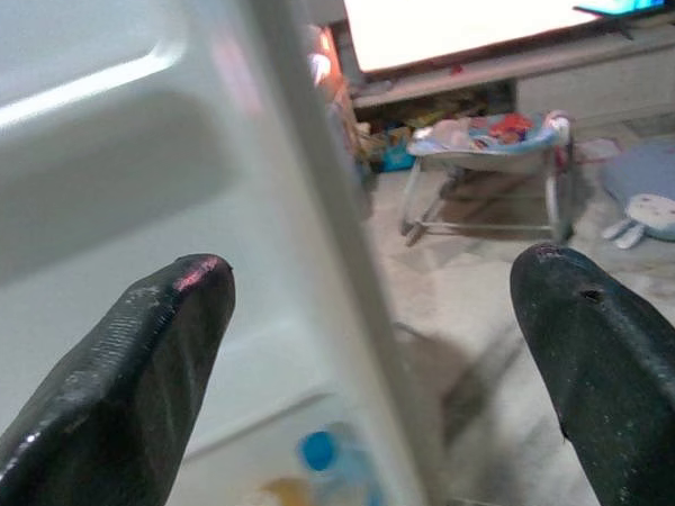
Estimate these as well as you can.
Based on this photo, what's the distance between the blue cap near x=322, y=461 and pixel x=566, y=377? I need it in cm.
Approx. 33.3 cm
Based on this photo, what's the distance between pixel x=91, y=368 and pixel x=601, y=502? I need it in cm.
Approx. 7.9 cm
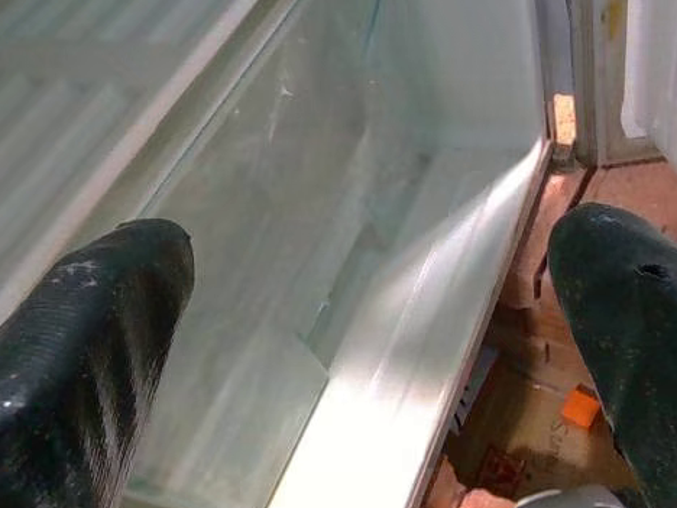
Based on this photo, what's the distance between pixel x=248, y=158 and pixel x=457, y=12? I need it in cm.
Approx. 19.4 cm
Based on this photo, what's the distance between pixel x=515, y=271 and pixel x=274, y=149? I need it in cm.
Approx. 24.7 cm
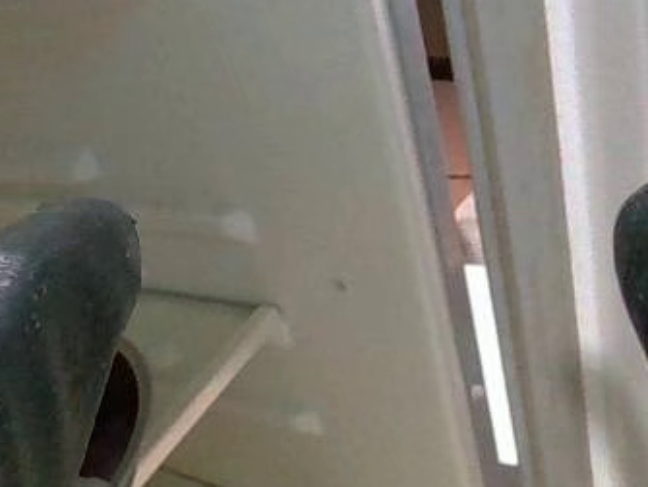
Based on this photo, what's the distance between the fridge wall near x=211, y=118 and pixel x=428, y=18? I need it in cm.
Approx. 10.5 cm
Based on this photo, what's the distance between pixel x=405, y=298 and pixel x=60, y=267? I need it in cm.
Approx. 26.8 cm
